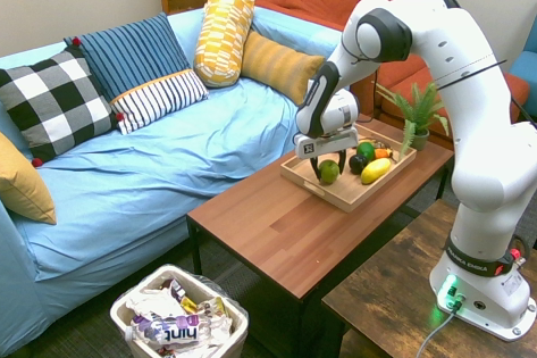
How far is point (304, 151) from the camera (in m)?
1.375
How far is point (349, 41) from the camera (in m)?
1.026
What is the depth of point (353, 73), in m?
1.044
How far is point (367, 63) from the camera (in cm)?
102.0
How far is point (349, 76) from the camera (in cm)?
105.0
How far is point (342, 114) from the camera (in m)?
1.202
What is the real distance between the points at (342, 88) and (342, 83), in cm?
1.6
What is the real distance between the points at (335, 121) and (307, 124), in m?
0.077
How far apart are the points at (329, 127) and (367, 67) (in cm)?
21.6
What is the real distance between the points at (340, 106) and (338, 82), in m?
0.149
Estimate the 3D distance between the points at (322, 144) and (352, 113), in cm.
19.0
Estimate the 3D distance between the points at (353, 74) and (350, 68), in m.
0.016
